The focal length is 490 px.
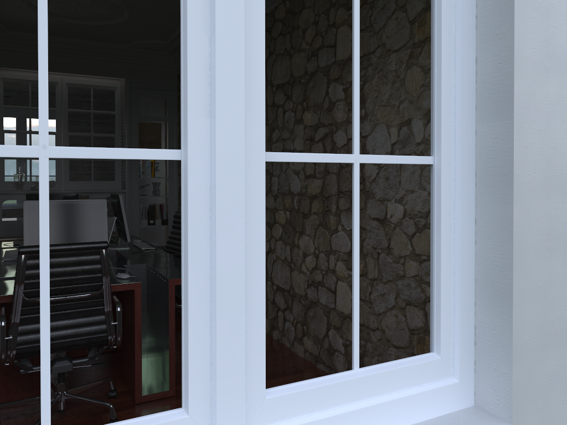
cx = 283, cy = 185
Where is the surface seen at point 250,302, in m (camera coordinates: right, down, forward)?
(-0.08, 0.27, 1.12)

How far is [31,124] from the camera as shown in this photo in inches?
245

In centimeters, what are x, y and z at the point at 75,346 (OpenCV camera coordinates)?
(-111, 86, 263)

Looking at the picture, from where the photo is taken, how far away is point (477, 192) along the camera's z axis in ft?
4.67

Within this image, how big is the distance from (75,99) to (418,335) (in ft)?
18.1

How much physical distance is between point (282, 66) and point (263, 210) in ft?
9.86

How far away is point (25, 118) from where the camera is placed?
20.3ft

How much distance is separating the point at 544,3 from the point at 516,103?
0.40 metres

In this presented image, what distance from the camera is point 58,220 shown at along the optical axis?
10.1 feet

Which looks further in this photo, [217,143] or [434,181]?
[434,181]

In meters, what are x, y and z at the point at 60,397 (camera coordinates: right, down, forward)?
(-1.22, 1.16, 2.68)

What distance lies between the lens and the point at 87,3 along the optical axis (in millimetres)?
4595

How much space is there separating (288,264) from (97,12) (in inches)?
124

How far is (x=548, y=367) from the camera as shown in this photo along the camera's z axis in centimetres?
181

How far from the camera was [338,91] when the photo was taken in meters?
3.24

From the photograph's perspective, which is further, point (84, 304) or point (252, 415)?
point (84, 304)

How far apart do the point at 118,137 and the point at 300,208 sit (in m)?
3.88

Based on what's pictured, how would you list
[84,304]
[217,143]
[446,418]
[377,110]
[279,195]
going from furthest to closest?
[279,195], [377,110], [84,304], [446,418], [217,143]

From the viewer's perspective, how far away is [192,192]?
3.45 feet

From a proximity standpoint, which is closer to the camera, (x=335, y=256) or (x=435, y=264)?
(x=435, y=264)

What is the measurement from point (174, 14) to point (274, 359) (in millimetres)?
3426

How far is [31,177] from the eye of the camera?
622 centimetres

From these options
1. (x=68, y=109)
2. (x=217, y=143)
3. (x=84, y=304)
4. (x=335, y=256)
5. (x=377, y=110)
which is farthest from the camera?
(x=68, y=109)
